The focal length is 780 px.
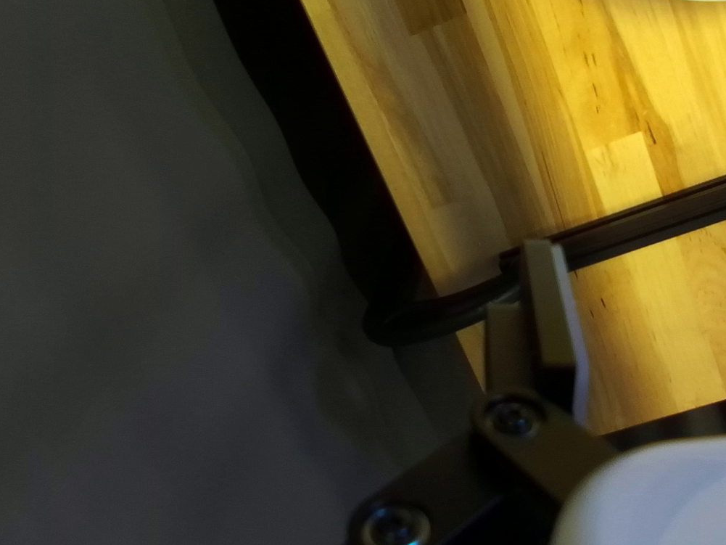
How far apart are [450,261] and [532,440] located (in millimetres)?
397

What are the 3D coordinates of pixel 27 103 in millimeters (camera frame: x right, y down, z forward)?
(-167, -85, 414)

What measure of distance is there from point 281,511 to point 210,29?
32.9 cm

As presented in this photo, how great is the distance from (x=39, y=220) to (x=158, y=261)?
0.240 feet

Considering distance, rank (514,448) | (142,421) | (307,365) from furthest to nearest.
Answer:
1. (307,365)
2. (142,421)
3. (514,448)

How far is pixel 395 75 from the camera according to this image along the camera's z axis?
0.449 m

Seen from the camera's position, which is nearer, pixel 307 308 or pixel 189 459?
pixel 189 459

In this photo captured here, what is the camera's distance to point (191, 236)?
484 mm

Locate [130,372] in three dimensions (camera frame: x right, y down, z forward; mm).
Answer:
(-118, 52, 416)

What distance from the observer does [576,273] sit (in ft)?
1.566

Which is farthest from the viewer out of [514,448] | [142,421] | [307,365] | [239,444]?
[307,365]

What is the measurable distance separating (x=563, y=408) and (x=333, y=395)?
45.2cm

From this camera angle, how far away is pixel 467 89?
1.458 ft

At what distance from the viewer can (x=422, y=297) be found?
1.696 ft

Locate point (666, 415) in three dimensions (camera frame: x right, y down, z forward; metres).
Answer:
(0.210, 0.099, 0.512)

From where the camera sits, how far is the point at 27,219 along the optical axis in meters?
0.394

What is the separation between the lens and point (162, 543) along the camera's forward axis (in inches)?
15.60

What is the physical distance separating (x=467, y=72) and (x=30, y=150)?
23.2cm

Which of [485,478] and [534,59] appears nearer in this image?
[485,478]

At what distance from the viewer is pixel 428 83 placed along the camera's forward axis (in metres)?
0.447

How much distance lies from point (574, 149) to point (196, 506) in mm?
290

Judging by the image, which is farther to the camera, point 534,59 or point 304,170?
point 304,170

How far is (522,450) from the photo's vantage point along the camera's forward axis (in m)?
0.095
